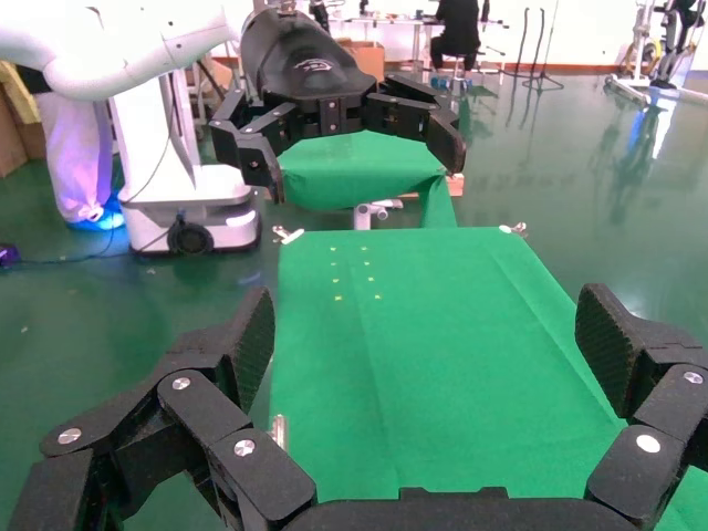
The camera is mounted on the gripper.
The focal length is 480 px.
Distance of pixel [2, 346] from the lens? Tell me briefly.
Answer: The camera is 1.52 meters from pixel [2, 346].
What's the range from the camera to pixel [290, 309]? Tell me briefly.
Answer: I'd say 0.86 meters.
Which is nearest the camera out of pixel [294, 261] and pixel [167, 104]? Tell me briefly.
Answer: The nearer one is pixel [294, 261].
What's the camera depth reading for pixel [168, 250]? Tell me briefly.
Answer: I'd estimate 1.88 meters.
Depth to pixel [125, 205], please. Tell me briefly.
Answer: It's 1.73 meters away.
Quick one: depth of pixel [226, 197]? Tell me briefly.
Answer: Close to 1.81 meters.
